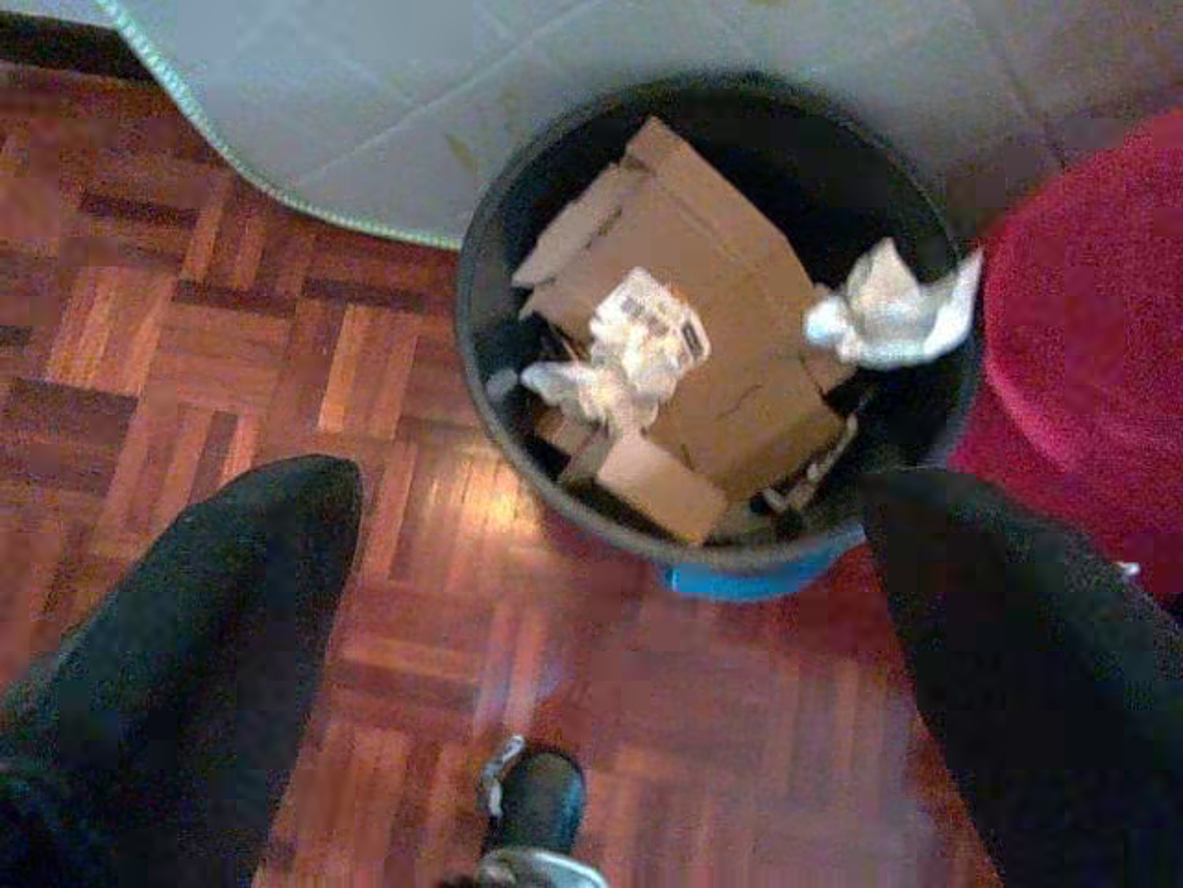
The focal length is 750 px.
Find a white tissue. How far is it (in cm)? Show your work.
Pixel: (884, 322)
Edges: (819, 294), (971, 317)
Size in the image = √((971 − 819)² + (317 − 294)²) = 154 px
Physical size ≈ 9.4 cm
Distance = focal length × physical size ÷ size in the image = 750 × 9.4 ÷ 154 = 45.8 cm
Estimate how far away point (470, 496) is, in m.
0.683
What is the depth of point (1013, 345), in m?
0.409
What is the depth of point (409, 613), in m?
0.657
